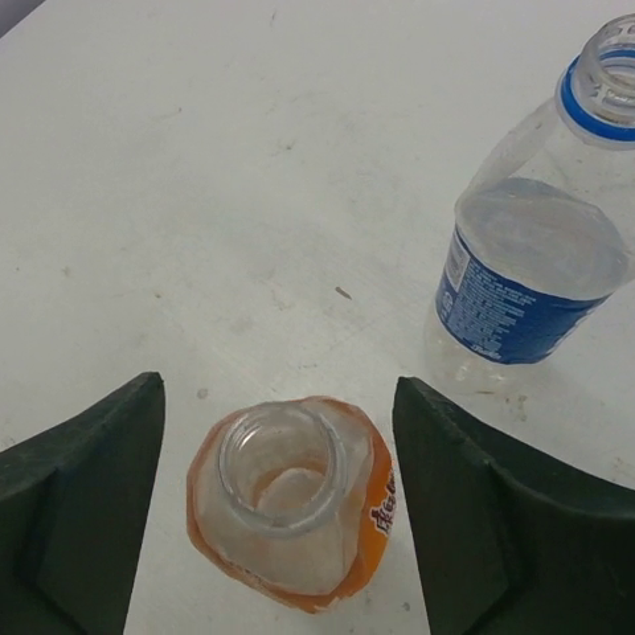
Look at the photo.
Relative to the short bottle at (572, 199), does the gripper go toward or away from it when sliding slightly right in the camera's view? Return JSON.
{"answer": "toward"}
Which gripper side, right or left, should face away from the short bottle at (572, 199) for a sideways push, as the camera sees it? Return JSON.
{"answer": "left"}
